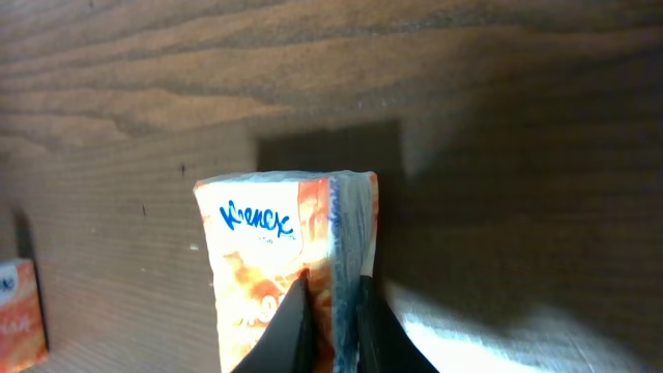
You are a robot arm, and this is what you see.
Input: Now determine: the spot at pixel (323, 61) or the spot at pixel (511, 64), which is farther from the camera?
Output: the spot at pixel (323, 61)
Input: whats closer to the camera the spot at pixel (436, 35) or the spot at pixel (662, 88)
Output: the spot at pixel (662, 88)
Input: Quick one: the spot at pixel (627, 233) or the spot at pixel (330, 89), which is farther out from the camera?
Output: the spot at pixel (330, 89)
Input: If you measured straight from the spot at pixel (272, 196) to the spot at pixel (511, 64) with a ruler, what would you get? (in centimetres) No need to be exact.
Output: about 7cm
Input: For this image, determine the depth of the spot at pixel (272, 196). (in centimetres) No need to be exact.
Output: about 9cm
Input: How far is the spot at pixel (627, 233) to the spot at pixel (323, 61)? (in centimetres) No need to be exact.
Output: about 9cm
